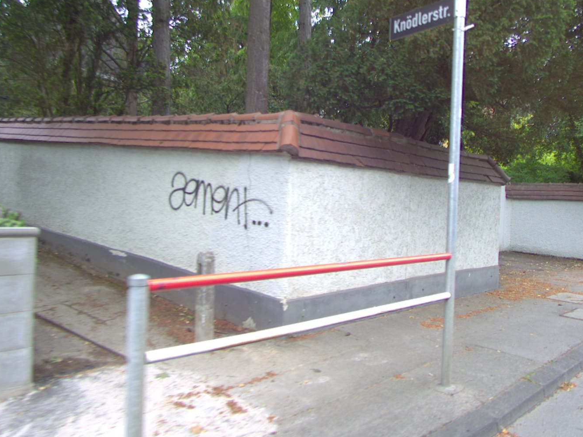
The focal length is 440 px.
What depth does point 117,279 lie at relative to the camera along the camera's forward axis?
19.6 feet

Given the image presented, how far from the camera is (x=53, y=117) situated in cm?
739

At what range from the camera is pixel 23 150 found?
305 inches

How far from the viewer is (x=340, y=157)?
4759mm

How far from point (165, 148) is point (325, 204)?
219 centimetres

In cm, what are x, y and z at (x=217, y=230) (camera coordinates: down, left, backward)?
(13, 84, -495)

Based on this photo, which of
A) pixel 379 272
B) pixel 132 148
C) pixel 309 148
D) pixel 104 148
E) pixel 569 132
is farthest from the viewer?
pixel 569 132

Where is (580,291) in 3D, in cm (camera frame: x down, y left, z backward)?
(121, -498, -771)

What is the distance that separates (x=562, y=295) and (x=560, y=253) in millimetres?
7825

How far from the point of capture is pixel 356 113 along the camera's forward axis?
17.9 ft

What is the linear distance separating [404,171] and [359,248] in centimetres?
126

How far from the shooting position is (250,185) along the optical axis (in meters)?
4.62

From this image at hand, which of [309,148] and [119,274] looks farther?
[119,274]

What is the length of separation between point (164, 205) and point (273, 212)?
5.64ft

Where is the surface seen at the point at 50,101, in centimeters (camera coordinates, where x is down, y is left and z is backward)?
(-203, 435, -771)

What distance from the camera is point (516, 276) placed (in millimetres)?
9014

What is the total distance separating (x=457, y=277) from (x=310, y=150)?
3649mm

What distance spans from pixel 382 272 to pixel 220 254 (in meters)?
2.02

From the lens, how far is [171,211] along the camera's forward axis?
539 cm

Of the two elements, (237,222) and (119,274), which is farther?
(119,274)

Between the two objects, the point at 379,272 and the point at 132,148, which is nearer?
the point at 379,272

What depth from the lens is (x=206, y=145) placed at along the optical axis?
4849 mm

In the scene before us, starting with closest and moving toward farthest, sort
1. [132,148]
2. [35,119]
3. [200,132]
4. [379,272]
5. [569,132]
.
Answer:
[200,132]
[379,272]
[132,148]
[35,119]
[569,132]
